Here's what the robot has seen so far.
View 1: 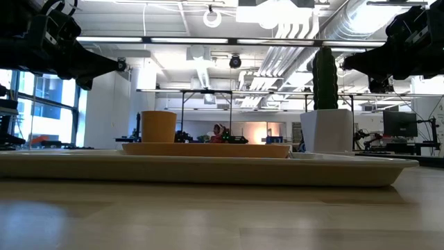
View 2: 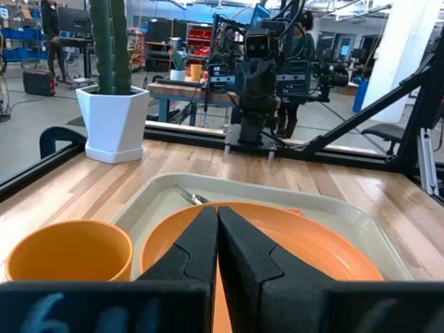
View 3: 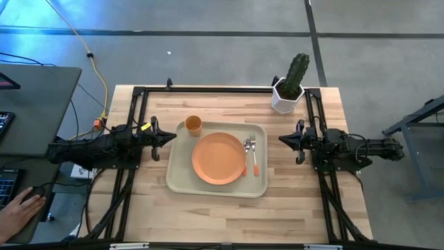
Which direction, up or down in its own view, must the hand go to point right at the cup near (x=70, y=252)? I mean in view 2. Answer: Down.
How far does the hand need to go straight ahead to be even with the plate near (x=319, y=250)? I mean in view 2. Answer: 21.1 cm.
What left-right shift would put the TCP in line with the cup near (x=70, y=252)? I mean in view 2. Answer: Left 10.1 cm.
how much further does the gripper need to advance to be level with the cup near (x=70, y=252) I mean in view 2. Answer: 9.0 cm.
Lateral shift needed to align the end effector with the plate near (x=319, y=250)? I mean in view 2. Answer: Right 14.4 cm.
